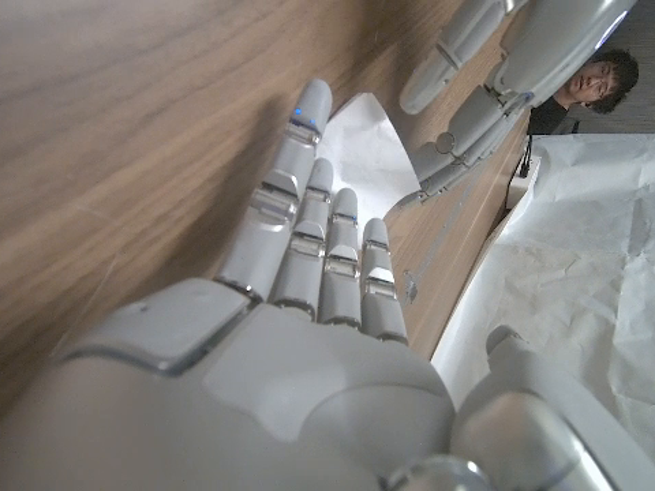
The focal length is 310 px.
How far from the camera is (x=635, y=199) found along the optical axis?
52.9cm

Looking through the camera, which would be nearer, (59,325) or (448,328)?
(59,325)

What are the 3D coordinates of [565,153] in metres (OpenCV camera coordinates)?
(0.602, -0.215, 0.705)

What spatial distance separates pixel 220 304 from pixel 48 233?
6.9cm

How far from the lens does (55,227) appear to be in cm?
10.3

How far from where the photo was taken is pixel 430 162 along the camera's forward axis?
213 millimetres

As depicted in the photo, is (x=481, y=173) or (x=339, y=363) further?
(x=481, y=173)

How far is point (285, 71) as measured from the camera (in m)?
0.147

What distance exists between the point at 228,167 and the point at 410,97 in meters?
0.103

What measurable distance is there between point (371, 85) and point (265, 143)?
0.089 meters

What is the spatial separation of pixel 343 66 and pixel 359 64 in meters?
0.016

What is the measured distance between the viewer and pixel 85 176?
105 millimetres

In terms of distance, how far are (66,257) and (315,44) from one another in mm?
131

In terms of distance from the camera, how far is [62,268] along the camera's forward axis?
4.16 inches

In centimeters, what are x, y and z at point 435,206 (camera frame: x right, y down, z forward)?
(12.3, -4.0, 33.0)

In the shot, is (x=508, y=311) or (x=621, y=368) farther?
(x=508, y=311)

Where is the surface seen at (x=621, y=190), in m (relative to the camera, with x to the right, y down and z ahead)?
(0.611, -0.107, 0.563)

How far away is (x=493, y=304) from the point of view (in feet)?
1.661

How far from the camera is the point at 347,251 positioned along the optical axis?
0.383 ft

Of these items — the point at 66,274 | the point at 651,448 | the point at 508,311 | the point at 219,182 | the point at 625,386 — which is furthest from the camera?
the point at 508,311

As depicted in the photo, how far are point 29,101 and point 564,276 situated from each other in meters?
0.620

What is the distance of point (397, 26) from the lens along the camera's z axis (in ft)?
0.656

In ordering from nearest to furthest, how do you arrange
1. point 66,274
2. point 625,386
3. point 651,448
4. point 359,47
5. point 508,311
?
point 66,274
point 359,47
point 651,448
point 625,386
point 508,311
